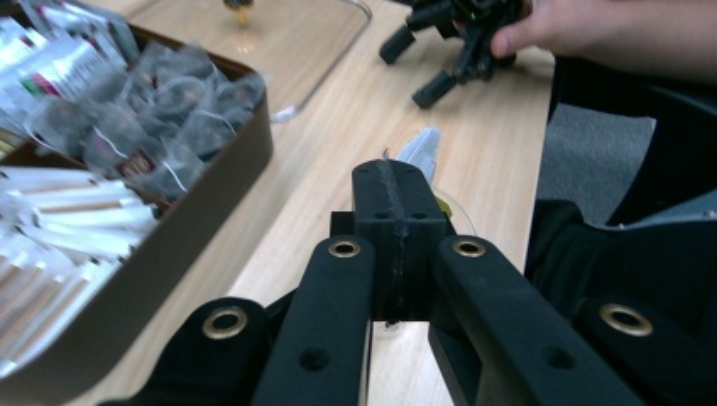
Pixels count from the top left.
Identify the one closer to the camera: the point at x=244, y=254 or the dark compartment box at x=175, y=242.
The dark compartment box at x=175, y=242
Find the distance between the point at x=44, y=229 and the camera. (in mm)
Around 207 millimetres
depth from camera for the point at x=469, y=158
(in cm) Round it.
Around 34 centimetres
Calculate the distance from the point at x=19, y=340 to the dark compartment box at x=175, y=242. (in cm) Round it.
Around 8 centimetres
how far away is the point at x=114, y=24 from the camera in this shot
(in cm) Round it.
Around 29 centimetres
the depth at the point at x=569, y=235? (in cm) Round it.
Around 38 centimetres
